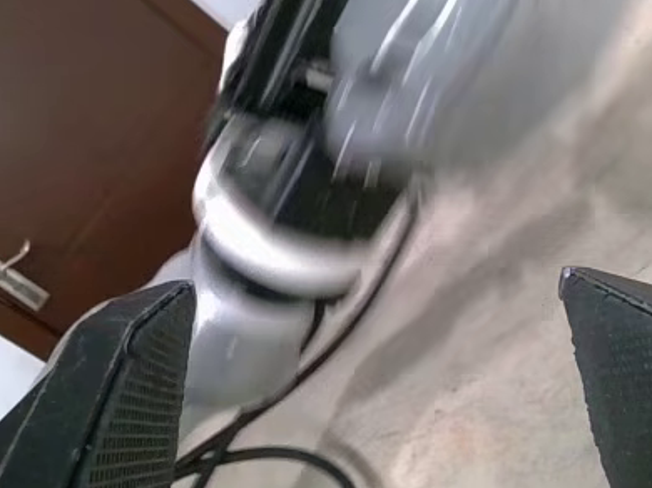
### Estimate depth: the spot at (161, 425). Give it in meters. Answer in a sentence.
Relative to the camera, the spot at (161, 425) sits at a depth of 0.083 meters.

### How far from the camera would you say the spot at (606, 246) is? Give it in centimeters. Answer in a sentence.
The estimated depth of the spot at (606, 246) from the camera is 23.5 centimeters.

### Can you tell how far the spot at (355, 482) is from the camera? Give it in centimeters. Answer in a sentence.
Seen from the camera, the spot at (355, 482) lies at a depth of 28.3 centimeters.

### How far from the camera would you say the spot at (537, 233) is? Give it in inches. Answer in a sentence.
In this image, the depth of the spot at (537, 233) is roughly 10.8 inches.

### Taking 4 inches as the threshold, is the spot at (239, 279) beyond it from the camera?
Yes

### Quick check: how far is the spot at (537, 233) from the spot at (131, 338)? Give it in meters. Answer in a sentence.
The distance from the spot at (537, 233) to the spot at (131, 338) is 0.228 meters.

